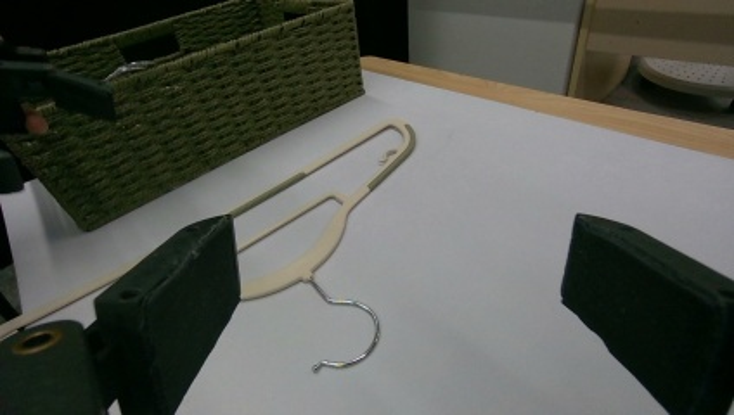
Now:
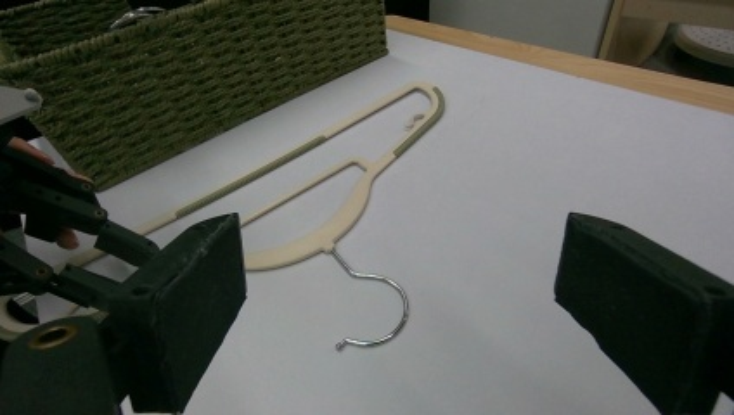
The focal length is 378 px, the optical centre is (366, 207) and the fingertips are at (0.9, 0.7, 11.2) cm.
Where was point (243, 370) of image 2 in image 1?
[222, 395]
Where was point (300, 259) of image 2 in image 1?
[280, 288]
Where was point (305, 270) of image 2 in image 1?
[284, 299]
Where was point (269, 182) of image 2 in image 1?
[252, 217]
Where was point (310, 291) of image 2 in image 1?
[289, 318]
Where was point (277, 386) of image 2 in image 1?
[256, 408]
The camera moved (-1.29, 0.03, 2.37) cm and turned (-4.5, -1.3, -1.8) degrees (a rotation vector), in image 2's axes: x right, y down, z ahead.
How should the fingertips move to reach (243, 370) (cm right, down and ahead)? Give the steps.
In image 1: (222, 395)
Lens distortion: small
Corrected for the turn = (222, 395) rotated by (4.5, 1.3, 1.8) degrees = (231, 354)
Disparity in y = 354 - 370 = -16 px
Pixels from centre = 354 - 207 = 147 px
Depth = (focal length × move down - pixels from centre × move ahead) / disparity = (378 × 0.03 - 147 × 2.37) / (-16) = (11.34 - 348.39) / (-16) = -337.05 / (-16) = 21.1 cm
Right of the camera = (x - centre x) × depth / focal length = (243 - 366) × 21.1 / 378 = -6.9 cm
Down from the camera = (y - centre y) × depth / focal length = (370 - 207) × 21.1 / 378 = 9.1 cm
From the fingertips = (right, down, depth) - fingertips = (-6.9, 9.1, 21.1) - (0.9, 0.7, 11.2) = (-7.8, 8.4, 9.9) cm
Would the fingertips close on that exact spot? no
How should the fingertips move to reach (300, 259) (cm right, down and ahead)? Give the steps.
In image 1: (280, 288)
Lens distortion: small, but the shift is too small to rely on once the turn is undone
Depth by eye ≈ 25.7 cm
Right of the camera = (x - centre x) × depth / focal length = (300 - 366) × 25.7 / 378 = -4.5 cm
Down from the camera = (y - centre y) × depth / focal length = (259 - 207) × 25.7 / 378 = 3.5 cm
From the fingertips = (right, down, depth) - fingertips = (-4.5, 3.5, 25.7) - (0.9, 0.7, 11.2) = (-5.4, 2.8, 14.5) cm
Would the fingertips close on that exact spot? no
